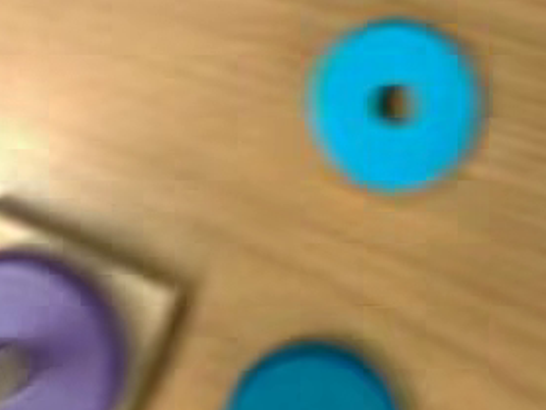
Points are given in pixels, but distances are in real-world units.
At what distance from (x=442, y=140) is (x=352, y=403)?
0.333 ft

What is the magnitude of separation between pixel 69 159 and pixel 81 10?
0.058 meters

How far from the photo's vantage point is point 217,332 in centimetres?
30.3

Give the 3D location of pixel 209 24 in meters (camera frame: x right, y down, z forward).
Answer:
(-0.024, -0.070, 0.291)

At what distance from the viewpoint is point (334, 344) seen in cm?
30.1

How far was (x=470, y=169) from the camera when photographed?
293mm

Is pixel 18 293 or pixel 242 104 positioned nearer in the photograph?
pixel 18 293

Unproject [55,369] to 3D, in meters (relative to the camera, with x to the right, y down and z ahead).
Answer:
(-0.073, 0.056, 0.263)

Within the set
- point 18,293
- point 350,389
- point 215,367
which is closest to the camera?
point 18,293

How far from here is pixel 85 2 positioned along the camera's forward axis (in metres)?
0.292

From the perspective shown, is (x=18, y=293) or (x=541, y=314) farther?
(x=541, y=314)

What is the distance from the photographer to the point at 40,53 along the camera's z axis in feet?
0.965

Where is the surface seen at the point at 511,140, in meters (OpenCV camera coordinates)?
(0.092, -0.025, 0.292)

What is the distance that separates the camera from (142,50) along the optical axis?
0.960 feet

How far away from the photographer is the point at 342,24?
289 mm

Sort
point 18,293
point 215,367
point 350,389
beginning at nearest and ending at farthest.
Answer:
point 18,293
point 350,389
point 215,367

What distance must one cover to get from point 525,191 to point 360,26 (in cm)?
9.0

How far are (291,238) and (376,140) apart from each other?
53 millimetres

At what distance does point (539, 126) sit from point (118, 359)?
0.585ft

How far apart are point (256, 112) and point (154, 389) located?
4.56 inches

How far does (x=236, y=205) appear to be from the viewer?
29.8 centimetres

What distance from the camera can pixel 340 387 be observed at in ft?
0.930
